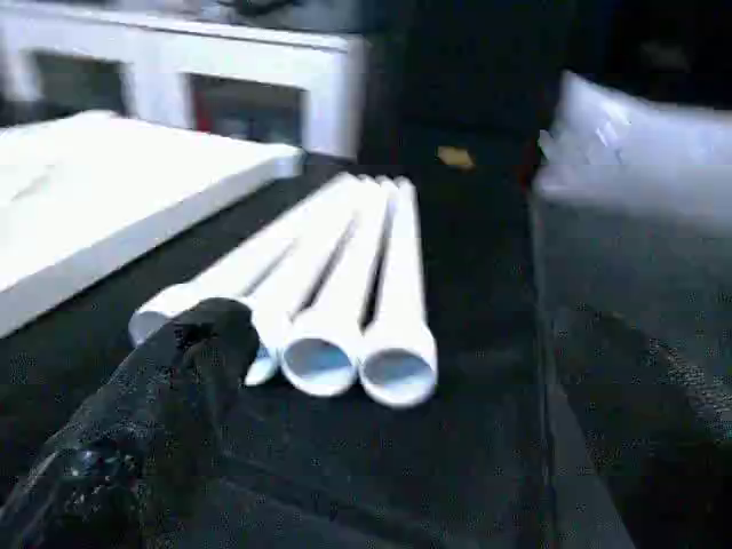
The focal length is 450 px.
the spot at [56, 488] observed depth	5.4 cm
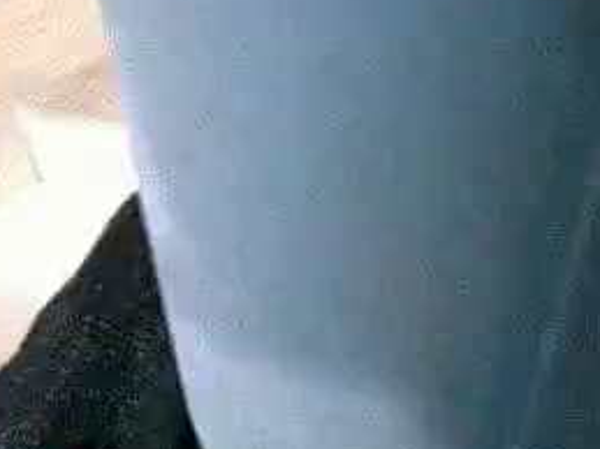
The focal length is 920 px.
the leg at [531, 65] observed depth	4.2 cm
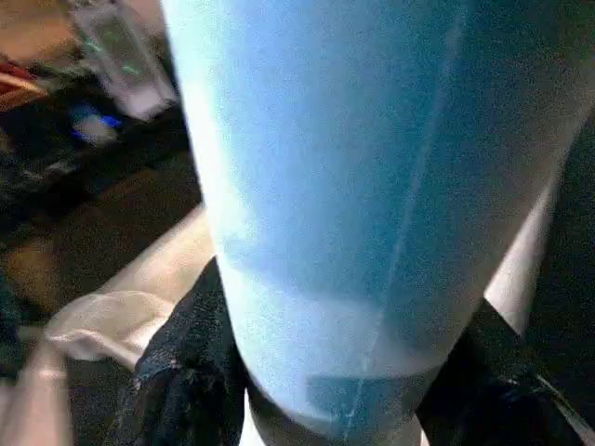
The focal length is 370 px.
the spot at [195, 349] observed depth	6.5 cm
